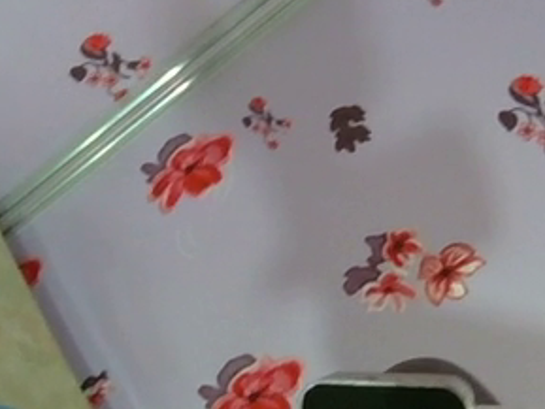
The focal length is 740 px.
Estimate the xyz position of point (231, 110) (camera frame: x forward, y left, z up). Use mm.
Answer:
(886, 48, 110)

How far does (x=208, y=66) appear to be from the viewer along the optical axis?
0.90 meters

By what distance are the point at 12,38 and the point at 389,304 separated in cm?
46.0

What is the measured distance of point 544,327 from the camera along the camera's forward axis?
0.70 meters

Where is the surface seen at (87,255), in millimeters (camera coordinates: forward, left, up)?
(891, 219, -62)

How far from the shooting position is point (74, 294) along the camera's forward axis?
88.1 centimetres

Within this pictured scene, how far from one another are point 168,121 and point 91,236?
0.545ft

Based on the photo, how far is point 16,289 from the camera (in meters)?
0.80

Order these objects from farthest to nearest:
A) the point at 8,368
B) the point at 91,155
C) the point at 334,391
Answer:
the point at 91,155 → the point at 8,368 → the point at 334,391

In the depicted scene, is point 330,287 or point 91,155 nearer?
point 330,287

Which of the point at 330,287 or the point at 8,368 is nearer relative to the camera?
the point at 8,368

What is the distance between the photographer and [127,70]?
872 mm

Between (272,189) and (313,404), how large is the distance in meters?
0.66

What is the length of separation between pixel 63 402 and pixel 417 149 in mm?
447

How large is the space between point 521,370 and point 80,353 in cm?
48.9

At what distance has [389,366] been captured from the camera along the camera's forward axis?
741 millimetres

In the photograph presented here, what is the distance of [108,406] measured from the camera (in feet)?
2.71

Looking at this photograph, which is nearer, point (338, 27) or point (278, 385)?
point (278, 385)

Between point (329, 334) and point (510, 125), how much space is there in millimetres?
292

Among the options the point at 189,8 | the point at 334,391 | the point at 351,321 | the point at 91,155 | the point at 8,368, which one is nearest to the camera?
the point at 334,391

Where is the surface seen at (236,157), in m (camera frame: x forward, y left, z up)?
(0.867, 0.040, 0.053)

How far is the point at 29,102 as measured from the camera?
823 millimetres

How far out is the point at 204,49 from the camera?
89.8cm
